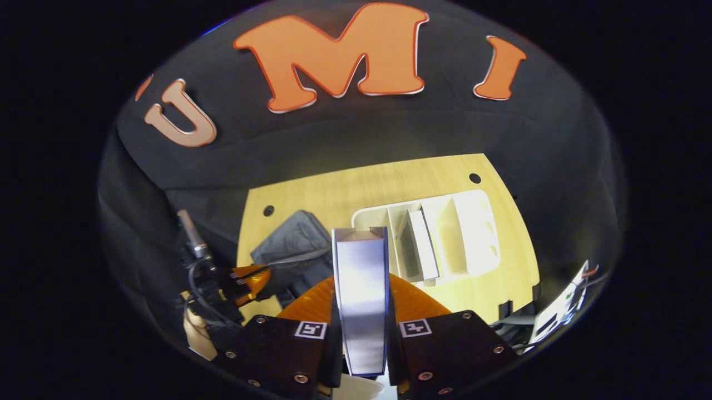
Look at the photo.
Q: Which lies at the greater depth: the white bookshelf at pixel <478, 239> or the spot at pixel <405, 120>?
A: the spot at pixel <405, 120>
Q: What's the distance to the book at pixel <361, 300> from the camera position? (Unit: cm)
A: 9.0 centimeters
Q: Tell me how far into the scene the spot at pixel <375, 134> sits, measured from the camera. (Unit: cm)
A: 50.1 centimeters
